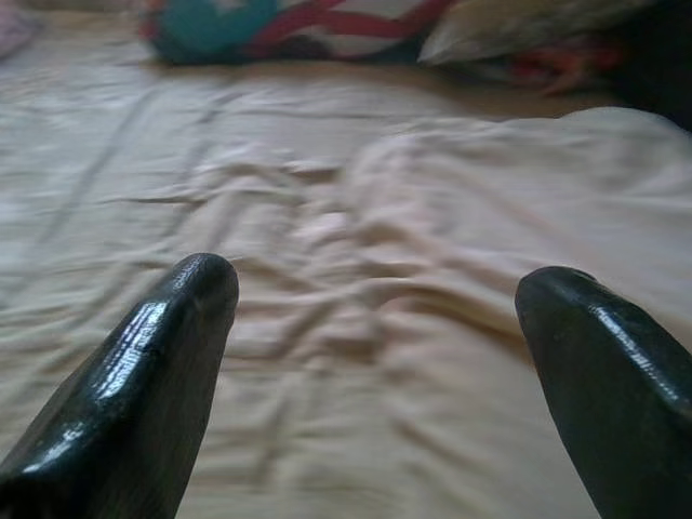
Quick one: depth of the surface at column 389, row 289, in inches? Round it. 13 in
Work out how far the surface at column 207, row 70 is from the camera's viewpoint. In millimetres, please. 884 mm
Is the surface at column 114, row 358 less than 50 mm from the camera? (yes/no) no
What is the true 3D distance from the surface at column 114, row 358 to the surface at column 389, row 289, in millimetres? 283 mm
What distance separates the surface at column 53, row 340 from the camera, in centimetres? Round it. 38 cm
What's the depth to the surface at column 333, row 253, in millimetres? 475 mm
